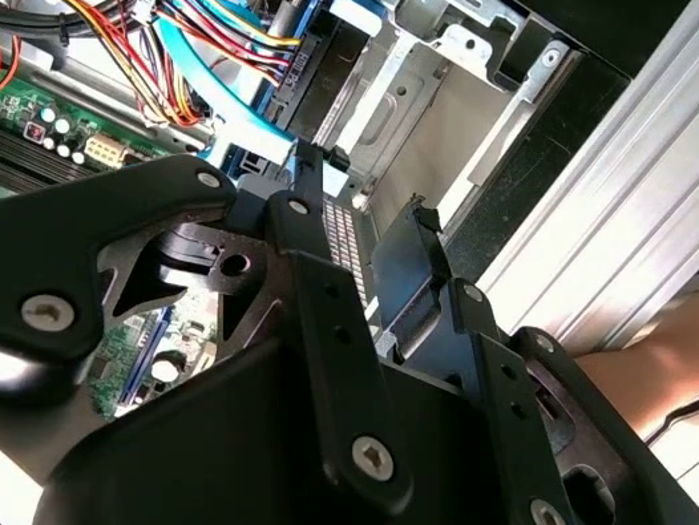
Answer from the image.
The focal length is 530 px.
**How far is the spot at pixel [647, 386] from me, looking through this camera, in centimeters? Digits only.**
41.4

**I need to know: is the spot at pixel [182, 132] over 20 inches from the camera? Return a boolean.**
False

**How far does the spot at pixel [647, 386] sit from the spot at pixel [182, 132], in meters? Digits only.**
0.389

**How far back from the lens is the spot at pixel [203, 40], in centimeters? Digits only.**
15.8

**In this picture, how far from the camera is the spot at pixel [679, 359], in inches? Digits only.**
16.7

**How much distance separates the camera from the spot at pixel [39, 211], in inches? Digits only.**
2.9

